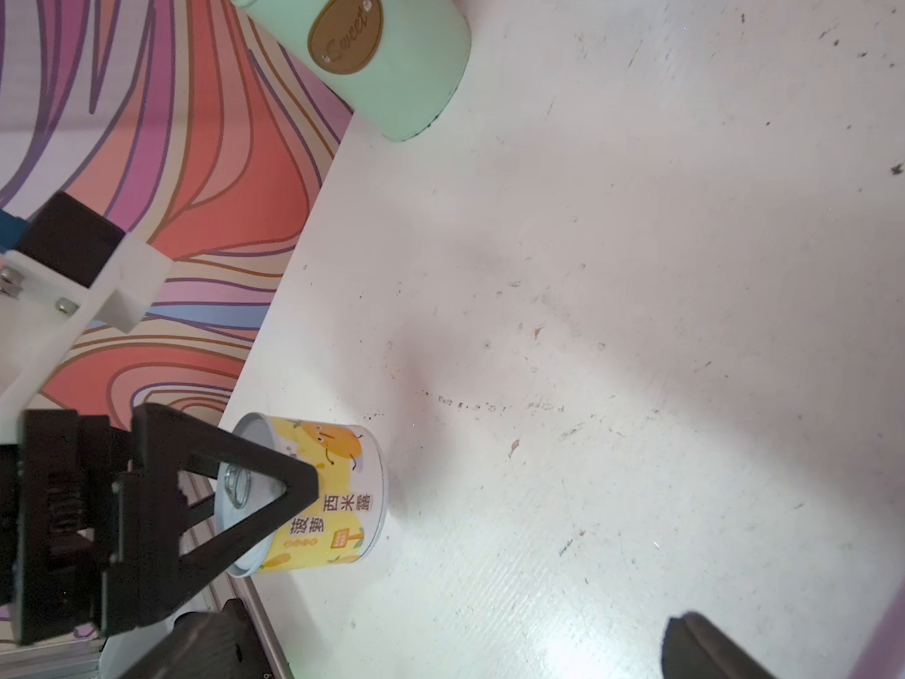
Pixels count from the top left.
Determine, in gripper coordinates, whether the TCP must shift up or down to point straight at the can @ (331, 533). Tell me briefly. Move the gripper down.
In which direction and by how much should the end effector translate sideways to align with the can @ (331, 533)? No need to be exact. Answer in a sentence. Centering the tool tip on the can @ (331, 533) calls for a sideways translation of 7 cm left.
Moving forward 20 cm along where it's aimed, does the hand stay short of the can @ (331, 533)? no
